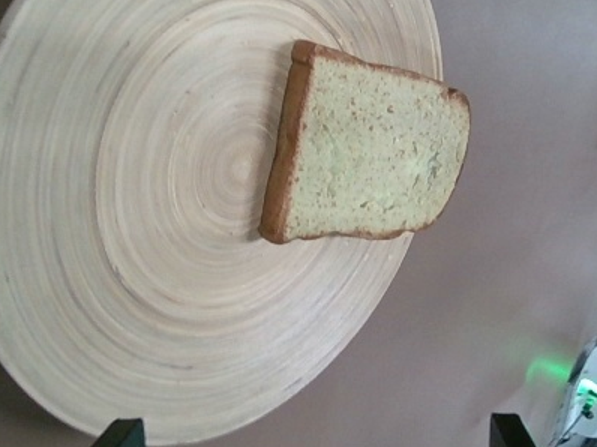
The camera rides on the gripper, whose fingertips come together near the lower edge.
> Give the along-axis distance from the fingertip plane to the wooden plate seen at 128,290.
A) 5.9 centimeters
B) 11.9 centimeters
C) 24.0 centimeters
B)
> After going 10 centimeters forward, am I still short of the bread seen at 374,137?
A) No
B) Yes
B)
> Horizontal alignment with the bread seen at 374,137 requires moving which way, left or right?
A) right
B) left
A)
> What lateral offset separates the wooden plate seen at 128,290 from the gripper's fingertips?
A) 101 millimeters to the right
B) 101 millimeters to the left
B)
